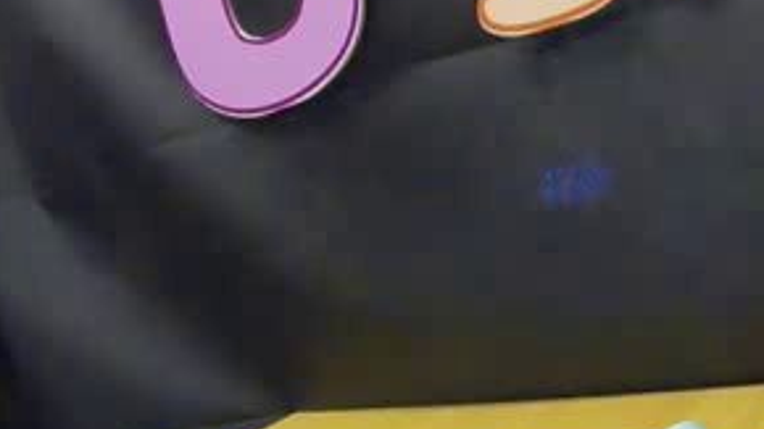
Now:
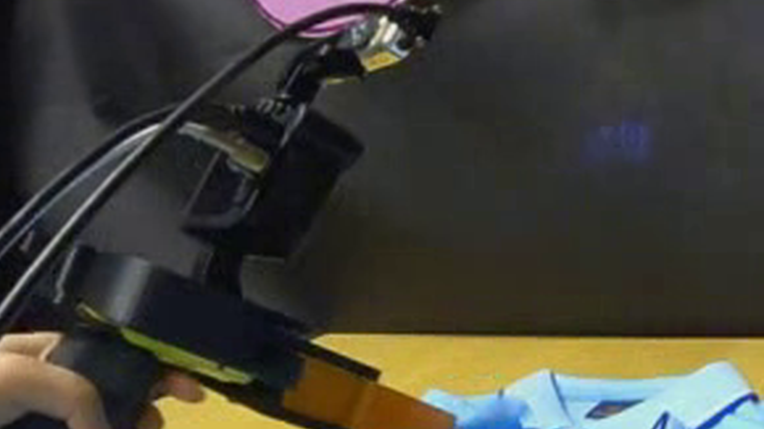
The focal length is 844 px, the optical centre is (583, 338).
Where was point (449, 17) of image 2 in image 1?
[380, 88]
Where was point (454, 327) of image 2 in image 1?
[417, 400]
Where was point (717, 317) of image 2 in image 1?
[680, 370]
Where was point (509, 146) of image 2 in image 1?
[452, 212]
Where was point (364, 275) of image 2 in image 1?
[321, 355]
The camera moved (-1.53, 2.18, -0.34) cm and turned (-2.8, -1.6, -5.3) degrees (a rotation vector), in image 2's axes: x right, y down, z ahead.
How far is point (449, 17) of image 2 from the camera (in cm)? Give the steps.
Match in image 1: (380, 88)
Lens distortion: too large to triangulate
Depth by eye ≈ 67.2 cm
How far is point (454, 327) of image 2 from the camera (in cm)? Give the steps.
Match in image 1: (417, 400)
Lens distortion: too large to triangulate
Depth by eye ≈ 79.3 cm
